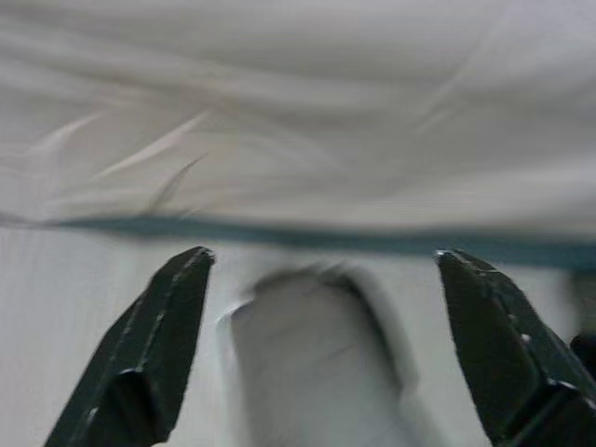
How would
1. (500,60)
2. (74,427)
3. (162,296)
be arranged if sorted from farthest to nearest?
1. (500,60)
2. (162,296)
3. (74,427)

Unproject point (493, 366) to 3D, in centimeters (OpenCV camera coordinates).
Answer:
(4.0, 3.0, 7.9)

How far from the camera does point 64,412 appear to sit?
61mm

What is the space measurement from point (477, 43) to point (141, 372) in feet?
0.527

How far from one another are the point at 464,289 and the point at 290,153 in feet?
0.464

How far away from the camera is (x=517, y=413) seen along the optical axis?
7.1 cm

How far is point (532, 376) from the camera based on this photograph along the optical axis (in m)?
0.068

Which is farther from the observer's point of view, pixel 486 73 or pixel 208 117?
pixel 208 117

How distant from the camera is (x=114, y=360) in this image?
0.068m

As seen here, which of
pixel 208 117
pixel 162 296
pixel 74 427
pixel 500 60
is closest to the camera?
pixel 74 427

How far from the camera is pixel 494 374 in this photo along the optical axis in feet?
0.257

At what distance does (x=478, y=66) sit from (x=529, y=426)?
133mm

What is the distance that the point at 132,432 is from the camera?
0.069 metres

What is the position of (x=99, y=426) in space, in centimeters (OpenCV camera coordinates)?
(-3.3, 3.4, 6.2)

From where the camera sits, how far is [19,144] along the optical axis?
23.7 cm

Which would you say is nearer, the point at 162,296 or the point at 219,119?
the point at 162,296

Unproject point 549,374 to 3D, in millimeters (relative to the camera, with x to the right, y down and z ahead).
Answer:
(44, 27, 67)

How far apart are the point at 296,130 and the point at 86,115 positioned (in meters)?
0.116

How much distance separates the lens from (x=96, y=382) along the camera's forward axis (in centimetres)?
6.5

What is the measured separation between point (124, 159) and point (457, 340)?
0.219m

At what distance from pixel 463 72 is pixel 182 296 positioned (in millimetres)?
140

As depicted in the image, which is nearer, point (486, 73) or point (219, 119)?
point (486, 73)

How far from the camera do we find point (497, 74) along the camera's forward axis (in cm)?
15.4
